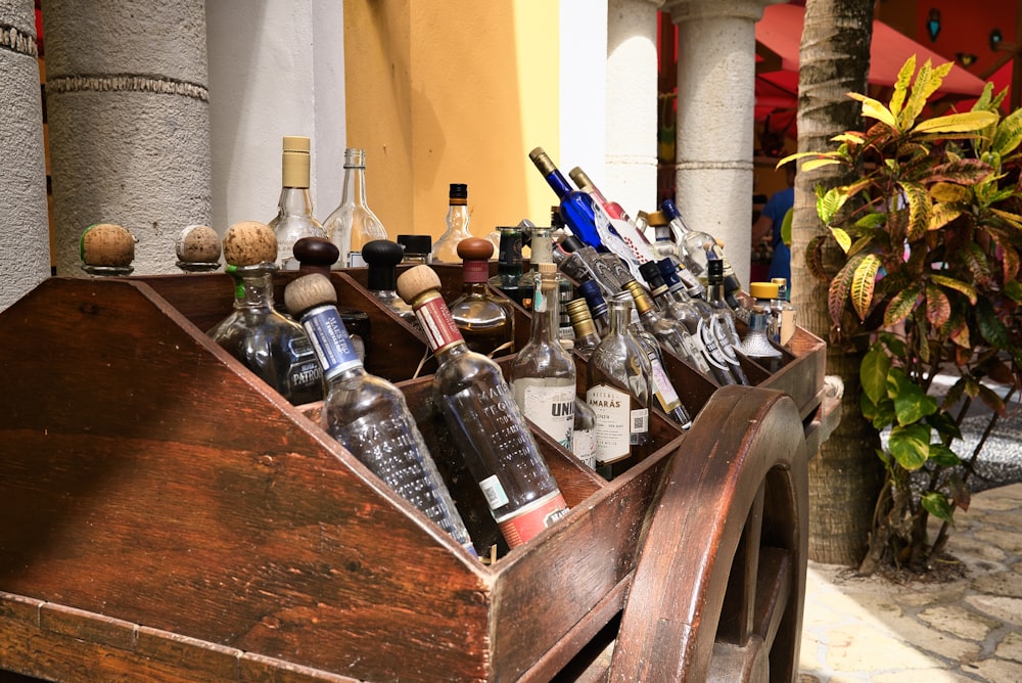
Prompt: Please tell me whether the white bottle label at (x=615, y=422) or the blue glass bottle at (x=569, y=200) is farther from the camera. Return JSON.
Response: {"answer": "blue glass bottle"}

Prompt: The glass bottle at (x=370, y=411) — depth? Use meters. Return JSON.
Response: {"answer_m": 1.30}

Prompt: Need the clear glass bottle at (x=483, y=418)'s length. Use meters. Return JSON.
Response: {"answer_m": 0.30}

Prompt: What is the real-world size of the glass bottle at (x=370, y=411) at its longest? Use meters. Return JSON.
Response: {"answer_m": 0.31}

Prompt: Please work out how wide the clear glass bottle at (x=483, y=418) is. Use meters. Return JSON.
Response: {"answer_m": 0.07}

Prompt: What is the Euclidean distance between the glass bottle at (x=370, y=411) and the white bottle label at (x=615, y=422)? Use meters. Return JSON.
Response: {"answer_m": 0.40}

